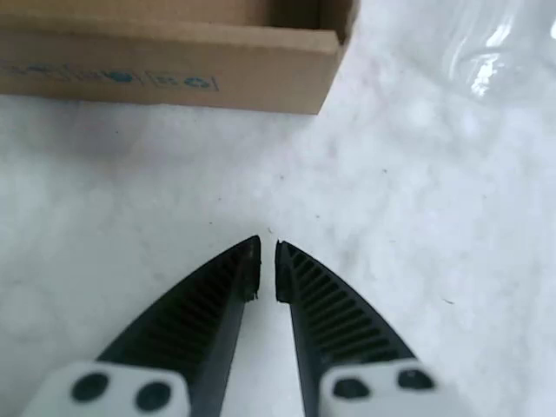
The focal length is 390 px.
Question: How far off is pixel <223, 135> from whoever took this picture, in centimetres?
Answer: approx. 14.9 cm

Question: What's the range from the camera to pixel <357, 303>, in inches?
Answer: approx. 4.0 in

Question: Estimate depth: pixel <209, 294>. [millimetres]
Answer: approx. 107 mm

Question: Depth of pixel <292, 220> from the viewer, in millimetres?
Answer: approx. 146 mm

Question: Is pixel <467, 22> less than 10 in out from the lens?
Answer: yes

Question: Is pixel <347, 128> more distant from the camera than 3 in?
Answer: yes

